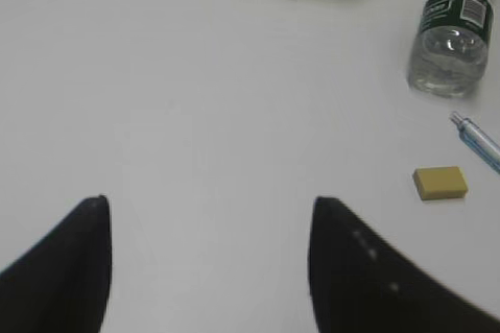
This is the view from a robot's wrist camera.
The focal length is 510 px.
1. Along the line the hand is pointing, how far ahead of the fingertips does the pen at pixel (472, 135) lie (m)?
0.276 m
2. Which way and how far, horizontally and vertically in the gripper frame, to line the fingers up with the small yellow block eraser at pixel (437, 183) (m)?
0.172 m right, 0.119 m down
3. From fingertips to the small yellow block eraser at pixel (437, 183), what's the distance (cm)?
31.4 cm
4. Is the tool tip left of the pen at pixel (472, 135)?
yes
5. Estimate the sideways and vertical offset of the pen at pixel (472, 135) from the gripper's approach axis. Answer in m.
0.214 m right, 0.100 m down
